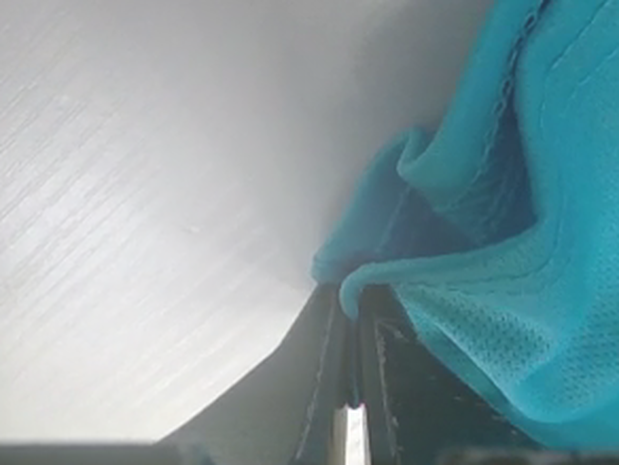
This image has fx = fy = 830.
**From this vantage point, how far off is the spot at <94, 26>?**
10.9 cm

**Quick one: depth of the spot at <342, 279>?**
14.2 cm

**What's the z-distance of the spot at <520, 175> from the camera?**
12.7 cm

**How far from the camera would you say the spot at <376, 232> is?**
13.6 cm

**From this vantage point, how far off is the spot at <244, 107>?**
11.9 cm

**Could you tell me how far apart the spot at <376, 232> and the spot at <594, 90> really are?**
4.1 cm

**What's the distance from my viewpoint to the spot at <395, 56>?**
11.5 cm

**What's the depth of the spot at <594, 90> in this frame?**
11.9 cm

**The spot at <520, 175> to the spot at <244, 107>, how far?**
4.3 cm

